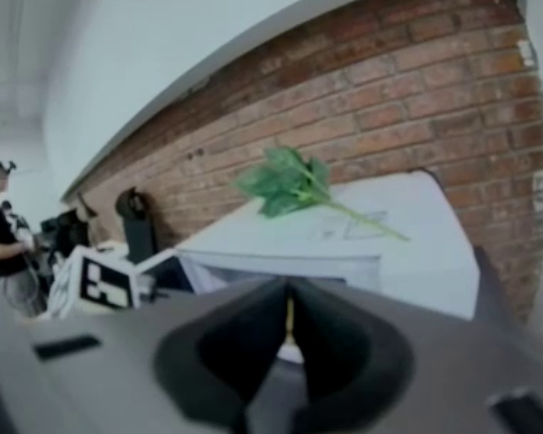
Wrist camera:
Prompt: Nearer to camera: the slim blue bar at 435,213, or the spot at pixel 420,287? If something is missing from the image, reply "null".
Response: null

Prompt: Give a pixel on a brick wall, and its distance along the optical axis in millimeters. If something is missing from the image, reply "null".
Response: 398,86, 376 mm

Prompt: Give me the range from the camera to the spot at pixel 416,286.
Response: about 157 mm

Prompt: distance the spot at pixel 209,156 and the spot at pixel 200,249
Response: about 506 mm

